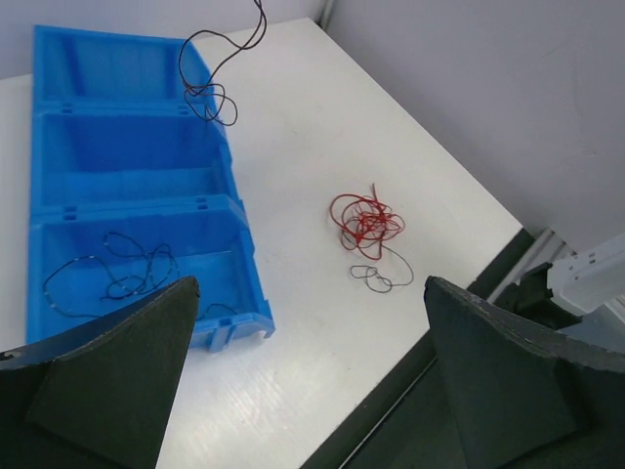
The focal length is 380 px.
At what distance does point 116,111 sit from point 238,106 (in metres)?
0.264

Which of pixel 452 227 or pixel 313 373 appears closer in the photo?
pixel 313 373

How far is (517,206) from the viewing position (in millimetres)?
837

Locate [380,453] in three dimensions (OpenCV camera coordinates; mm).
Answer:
(82, 267, 476)

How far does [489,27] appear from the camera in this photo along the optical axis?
70.7cm

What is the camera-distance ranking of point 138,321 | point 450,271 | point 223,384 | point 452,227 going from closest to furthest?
point 138,321
point 223,384
point 450,271
point 452,227

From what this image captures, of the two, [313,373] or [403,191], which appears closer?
[313,373]

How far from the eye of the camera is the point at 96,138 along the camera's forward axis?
19.46 inches

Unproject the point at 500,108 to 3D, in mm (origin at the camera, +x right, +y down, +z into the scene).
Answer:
(373, -264, 763)

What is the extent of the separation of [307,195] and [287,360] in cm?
27.5

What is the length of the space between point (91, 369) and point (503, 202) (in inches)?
35.93

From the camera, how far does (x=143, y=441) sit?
0.102 m

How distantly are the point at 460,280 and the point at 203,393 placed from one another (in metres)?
0.450

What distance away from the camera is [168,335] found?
0.118 meters

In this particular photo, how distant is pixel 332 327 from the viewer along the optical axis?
1.782 feet

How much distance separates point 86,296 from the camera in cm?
45.9

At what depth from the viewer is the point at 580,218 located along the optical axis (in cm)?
75.3

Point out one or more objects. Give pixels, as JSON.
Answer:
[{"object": "bin", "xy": [234, 200]}]
